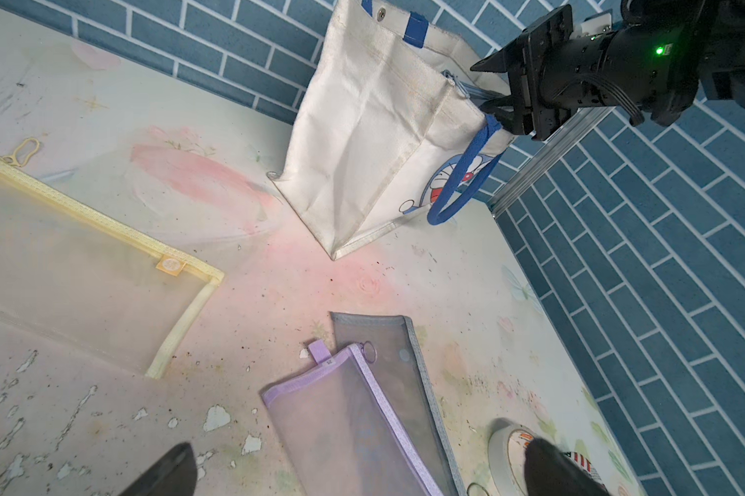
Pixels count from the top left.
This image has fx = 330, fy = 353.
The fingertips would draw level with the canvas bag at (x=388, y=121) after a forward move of 32.7 cm.
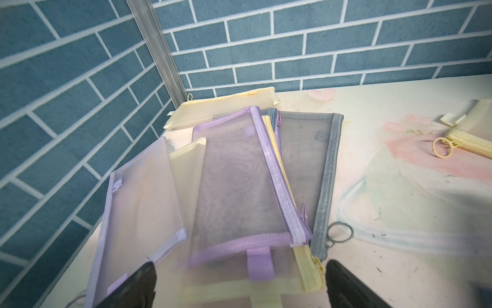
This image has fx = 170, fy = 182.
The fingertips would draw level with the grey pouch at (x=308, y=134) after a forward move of 20.6 cm.
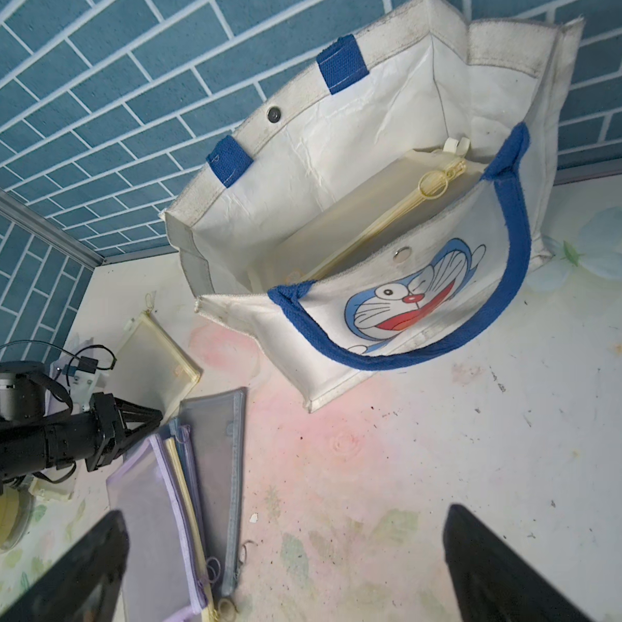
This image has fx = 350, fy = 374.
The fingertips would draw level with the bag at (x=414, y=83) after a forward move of 33.3 cm.
